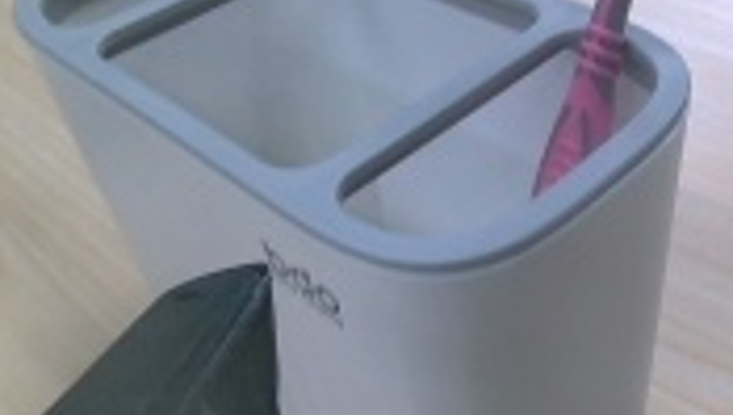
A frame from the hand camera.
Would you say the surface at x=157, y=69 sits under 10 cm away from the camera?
No
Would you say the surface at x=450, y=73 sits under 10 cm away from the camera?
No
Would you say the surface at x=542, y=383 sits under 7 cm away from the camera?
No
